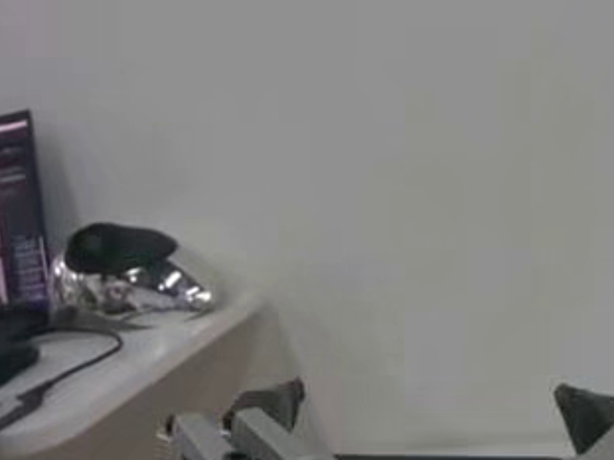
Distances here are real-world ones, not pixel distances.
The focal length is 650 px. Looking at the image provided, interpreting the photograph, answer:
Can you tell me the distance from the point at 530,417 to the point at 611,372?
0.098 m

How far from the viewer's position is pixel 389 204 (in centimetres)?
70.8

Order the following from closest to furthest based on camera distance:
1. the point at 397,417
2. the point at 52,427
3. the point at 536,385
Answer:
the point at 52,427, the point at 536,385, the point at 397,417

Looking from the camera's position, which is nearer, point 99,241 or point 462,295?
point 462,295

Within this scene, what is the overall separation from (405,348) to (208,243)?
0.872ft

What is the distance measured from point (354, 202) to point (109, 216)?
321 millimetres

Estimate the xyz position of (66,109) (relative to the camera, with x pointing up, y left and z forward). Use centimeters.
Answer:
(14.9, 29.4, 86.3)

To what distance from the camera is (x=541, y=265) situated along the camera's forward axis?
2.129 feet

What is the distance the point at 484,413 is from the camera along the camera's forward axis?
2.240 feet

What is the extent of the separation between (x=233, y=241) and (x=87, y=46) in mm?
302

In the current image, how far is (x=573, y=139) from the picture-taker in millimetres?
628

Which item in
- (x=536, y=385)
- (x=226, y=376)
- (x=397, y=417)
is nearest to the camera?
(x=536, y=385)

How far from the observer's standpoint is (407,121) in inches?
27.26

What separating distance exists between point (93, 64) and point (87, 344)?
35.3cm

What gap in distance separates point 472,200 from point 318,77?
0.713 ft

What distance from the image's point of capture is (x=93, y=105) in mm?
847

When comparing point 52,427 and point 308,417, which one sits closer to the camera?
point 52,427

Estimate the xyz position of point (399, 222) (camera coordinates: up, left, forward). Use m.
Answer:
(0.008, -0.103, 0.705)

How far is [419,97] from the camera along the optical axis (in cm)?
68.5

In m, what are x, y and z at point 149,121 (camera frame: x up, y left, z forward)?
(0.129, 0.184, 0.817)

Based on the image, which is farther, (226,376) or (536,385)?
(226,376)

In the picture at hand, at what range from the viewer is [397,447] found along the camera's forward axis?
0.724m

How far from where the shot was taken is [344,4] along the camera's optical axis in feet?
2.329
